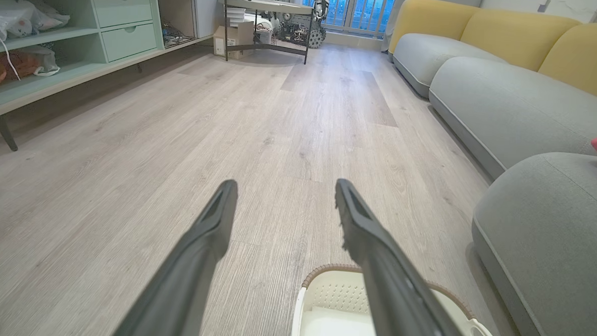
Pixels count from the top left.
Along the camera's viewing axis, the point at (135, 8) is 1.18 m out.
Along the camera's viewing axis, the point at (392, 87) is 2.00 m out.
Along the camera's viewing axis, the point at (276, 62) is 2.22 m out.
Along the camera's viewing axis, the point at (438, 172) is 1.05 m out.
